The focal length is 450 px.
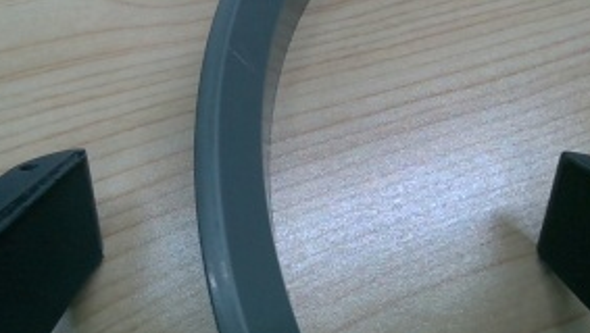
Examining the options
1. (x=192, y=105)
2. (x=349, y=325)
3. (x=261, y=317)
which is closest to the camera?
(x=261, y=317)

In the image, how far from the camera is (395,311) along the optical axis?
9.1cm

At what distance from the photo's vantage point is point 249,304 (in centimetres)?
6.9

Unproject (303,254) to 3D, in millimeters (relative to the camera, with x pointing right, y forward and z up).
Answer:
(2, 95, -19)

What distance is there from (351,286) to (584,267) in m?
0.042

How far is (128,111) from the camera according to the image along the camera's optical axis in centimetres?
10.8

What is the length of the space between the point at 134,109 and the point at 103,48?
0.067ft

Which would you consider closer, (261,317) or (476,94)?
(261,317)

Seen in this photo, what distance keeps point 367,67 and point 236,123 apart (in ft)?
0.151

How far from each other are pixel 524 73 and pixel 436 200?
0.044m

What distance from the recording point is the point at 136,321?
0.089 metres

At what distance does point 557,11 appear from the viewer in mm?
125

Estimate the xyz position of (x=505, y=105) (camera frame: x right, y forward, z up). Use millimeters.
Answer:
(52, 112, 15)

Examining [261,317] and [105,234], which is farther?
[105,234]

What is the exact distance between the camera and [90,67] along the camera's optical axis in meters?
0.113

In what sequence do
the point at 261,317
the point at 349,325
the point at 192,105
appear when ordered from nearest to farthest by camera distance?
the point at 261,317 → the point at 349,325 → the point at 192,105

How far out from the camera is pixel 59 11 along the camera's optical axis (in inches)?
4.73

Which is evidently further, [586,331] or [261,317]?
[586,331]

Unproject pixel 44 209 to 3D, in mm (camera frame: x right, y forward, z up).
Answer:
(-38, 68, -7)

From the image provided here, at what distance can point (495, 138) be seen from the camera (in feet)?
0.356

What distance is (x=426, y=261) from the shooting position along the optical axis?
0.096 m

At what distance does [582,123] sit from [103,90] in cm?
11.8
